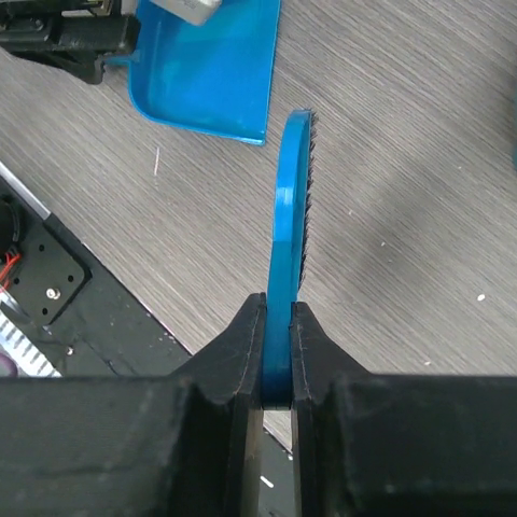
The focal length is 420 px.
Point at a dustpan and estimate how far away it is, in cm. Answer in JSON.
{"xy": [201, 80], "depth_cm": 34.6}
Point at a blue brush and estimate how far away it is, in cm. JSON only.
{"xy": [292, 187], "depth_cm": 15.3}
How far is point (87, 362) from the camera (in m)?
0.369
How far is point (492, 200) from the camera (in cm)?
30.2
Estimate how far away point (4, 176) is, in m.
0.389
